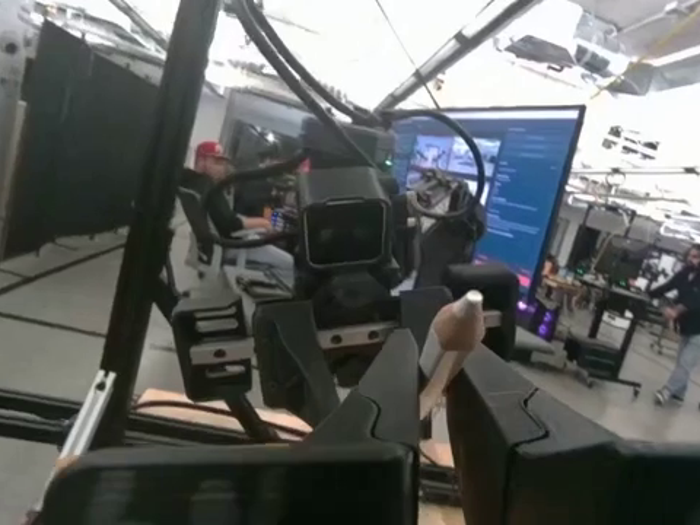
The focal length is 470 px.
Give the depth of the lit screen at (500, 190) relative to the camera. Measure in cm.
106.2
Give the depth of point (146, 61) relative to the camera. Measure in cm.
423.8
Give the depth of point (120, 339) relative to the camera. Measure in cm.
57.7
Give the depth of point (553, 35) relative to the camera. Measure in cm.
390.2
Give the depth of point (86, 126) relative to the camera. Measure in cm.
376.4
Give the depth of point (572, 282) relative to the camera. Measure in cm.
483.4
